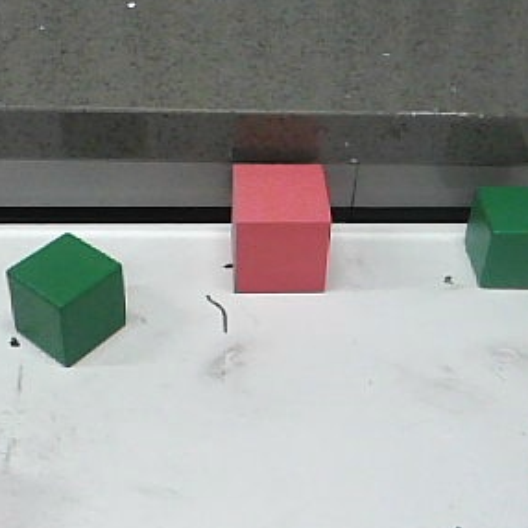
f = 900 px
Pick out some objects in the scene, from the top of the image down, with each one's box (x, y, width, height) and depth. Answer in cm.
1. red block: [233, 164, 99, 130], 55.3 cm
2. green block: [7, 234, 119, 132], 50.4 cm

